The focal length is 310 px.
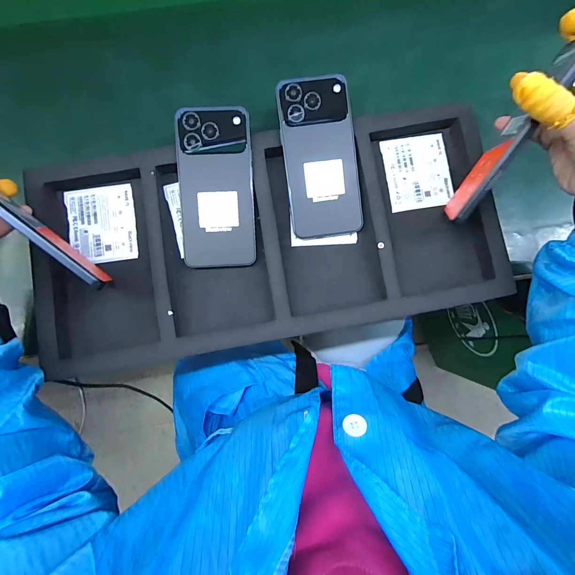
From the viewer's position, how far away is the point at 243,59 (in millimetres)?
390

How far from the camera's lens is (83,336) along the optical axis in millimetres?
336

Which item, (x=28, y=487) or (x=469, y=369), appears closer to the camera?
(x=28, y=487)

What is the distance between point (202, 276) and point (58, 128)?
25.0 centimetres

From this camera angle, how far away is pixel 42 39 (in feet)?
1.208

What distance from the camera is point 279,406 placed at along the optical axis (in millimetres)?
287

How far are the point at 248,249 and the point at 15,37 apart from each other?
0.371 meters

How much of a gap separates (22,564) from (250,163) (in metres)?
0.365

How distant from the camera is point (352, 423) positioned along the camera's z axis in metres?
0.266

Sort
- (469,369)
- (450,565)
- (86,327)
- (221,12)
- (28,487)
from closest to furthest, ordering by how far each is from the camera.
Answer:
(450,565)
(28,487)
(86,327)
(221,12)
(469,369)

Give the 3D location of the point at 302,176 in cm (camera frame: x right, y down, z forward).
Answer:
(1.6, -11.8, 33.3)

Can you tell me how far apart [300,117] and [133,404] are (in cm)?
97.8

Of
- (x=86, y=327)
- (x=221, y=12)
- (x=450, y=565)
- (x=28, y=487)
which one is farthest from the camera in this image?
(x=221, y=12)

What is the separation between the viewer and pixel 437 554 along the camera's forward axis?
0.579 ft

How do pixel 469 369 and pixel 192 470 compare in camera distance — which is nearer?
pixel 192 470

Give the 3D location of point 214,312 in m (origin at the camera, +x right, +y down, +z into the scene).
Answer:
(-0.076, 0.026, 0.328)

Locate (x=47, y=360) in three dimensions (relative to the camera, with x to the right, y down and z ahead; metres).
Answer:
(-0.235, 0.071, 0.308)

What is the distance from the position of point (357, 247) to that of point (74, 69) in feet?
1.287

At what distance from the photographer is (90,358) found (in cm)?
32.7

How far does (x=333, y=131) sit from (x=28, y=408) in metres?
0.384

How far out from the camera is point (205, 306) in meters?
0.328

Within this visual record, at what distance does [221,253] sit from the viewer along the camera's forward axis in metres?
0.334

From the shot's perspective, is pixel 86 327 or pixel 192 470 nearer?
pixel 192 470
